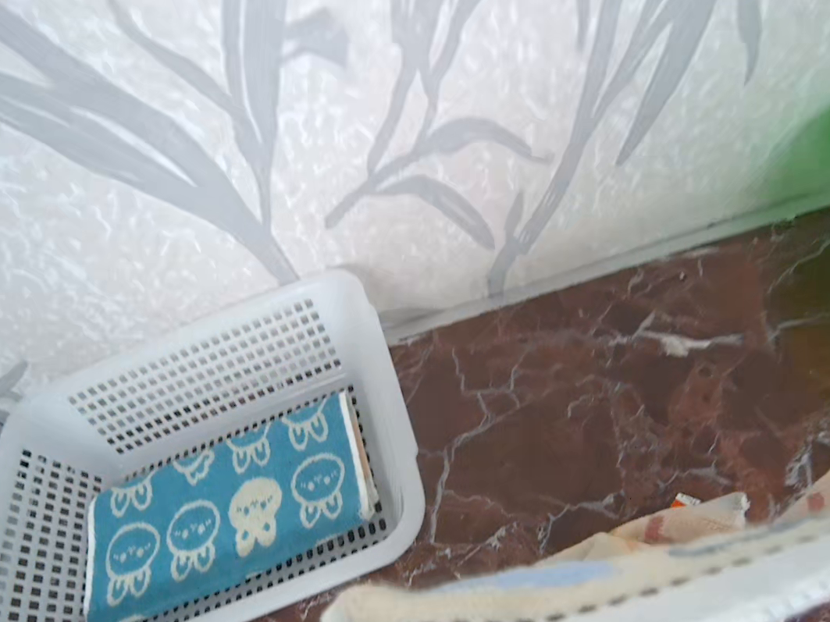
What distance is there between the white basket at pixel (297, 345) and the blue rabbit towel at pixel (255, 498)?
(a) 6 inches
(b) 11 inches
-> (a) 6 inches
How much distance separates the camera from the blue rabbit towel?
(a) 19 inches
(b) 38 inches
(c) 76 inches
-> (a) 19 inches
What distance separates the white basket from the camera?
(a) 40 inches
(b) 20 inches
-> (b) 20 inches
What's the end-to-end length of the blue rabbit towel?
(a) 6 inches
(b) 19 inches
(c) 10 inches
-> (c) 10 inches
